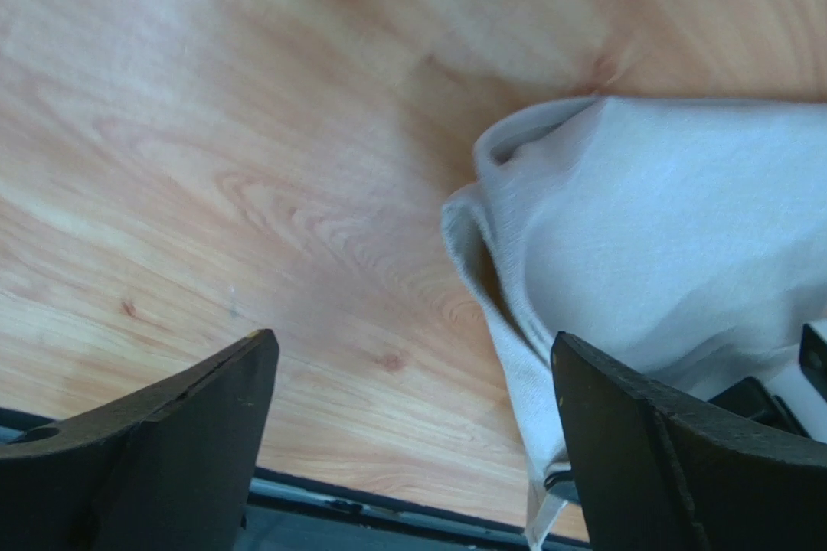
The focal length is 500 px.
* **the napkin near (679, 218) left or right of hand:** right
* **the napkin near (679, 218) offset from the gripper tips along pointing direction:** 10.2 centimeters
